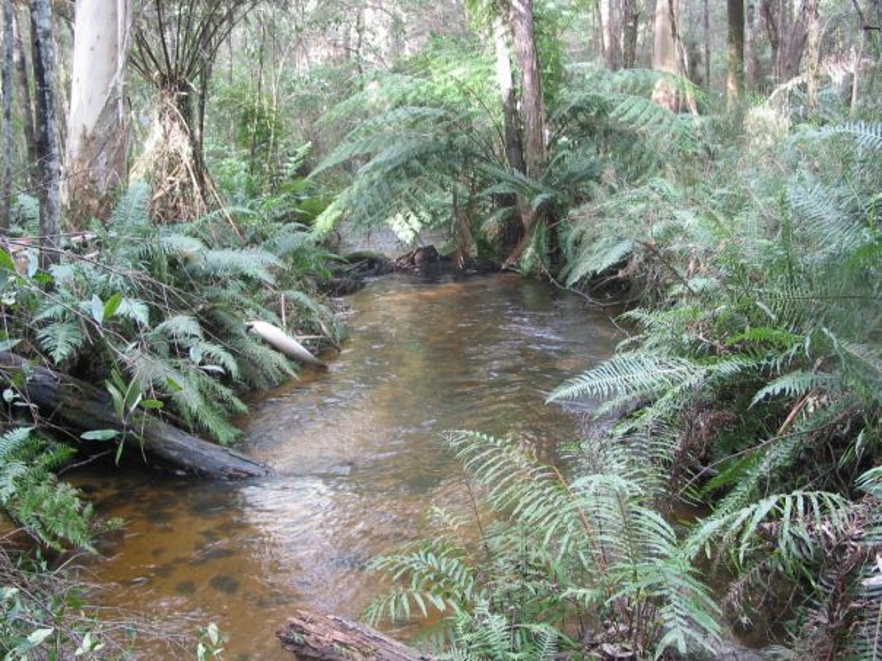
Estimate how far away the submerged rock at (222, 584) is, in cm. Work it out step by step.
Opposite edges: (209, 580), (238, 586)
Physical size ~ 11.1 cm
Size in pixels = sqrt((238 - 209)**2 + (586 - 580)**2) = 30 px
Focal length ~ 760 px
Distance from the camera = focal length * physical size / size in pixels = 760 * 11.1 / 30 = 281.2 cm
